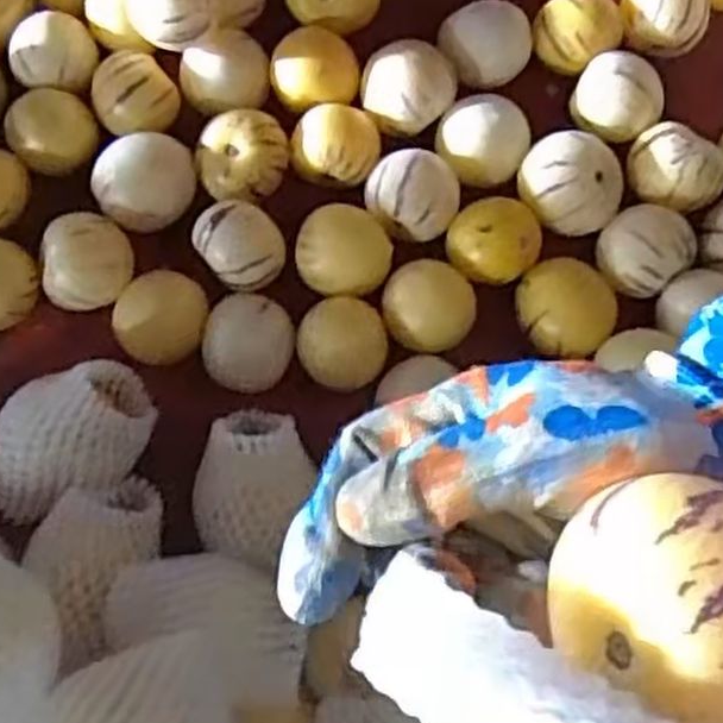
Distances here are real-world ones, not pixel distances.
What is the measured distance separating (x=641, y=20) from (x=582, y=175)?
0.390ft

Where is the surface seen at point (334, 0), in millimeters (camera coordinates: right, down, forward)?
(-16, -221, 542)

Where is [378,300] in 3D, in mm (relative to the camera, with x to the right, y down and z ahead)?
(10, -39, 549)

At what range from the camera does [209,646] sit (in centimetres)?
45.9

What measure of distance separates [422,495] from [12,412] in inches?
12.49

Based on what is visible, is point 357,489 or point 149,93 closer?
point 357,489

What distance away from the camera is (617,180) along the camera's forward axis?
0.538 metres

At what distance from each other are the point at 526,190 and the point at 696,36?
153mm

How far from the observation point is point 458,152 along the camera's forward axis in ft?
1.764

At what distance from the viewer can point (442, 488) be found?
25.1 cm

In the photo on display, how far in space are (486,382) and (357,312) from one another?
0.258 metres

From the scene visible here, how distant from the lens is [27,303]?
53.5cm

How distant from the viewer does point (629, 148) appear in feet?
1.834

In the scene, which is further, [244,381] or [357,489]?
[244,381]

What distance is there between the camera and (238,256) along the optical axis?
20.45 inches

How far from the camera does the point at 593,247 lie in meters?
0.551

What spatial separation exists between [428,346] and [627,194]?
15.3 cm

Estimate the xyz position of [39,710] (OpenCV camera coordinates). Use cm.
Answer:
(-13.6, 14.3, 42.1)

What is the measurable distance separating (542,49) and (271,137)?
18.0 cm

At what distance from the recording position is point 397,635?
20.7 cm
